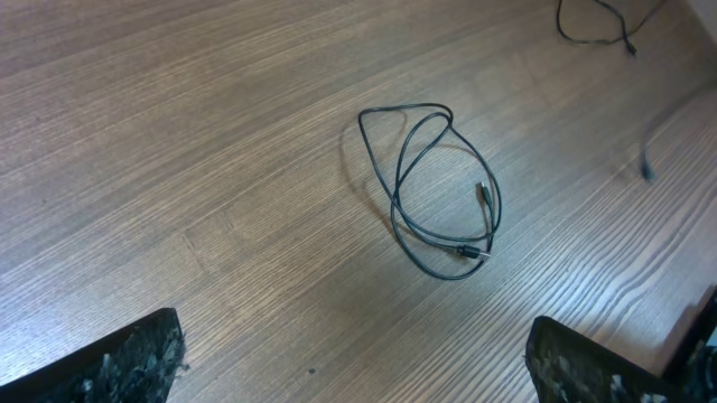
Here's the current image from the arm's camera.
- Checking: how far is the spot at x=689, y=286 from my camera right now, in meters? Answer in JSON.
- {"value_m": 0.510}
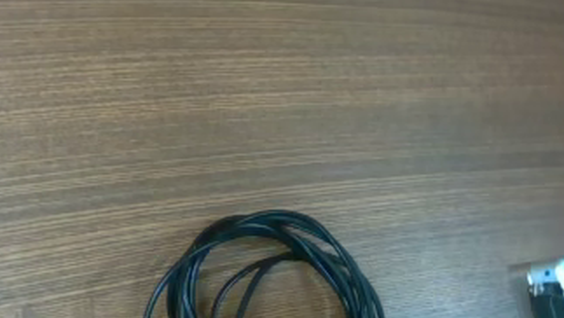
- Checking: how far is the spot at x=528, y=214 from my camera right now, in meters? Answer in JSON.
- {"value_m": 0.439}
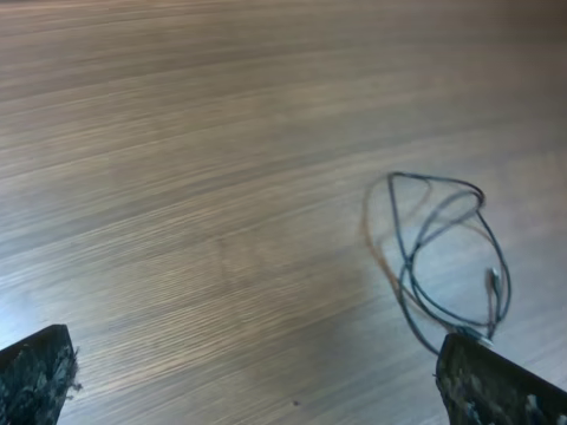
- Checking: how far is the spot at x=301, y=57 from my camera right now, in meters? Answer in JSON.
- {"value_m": 0.450}
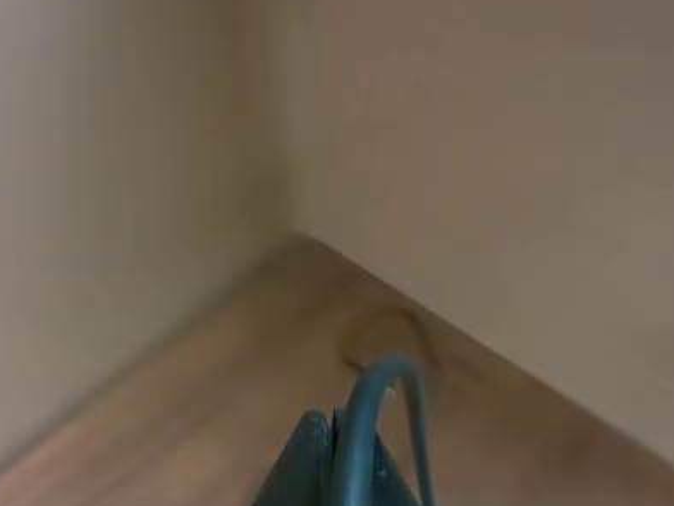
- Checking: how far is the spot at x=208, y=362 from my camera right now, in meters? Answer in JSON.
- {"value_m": 0.742}
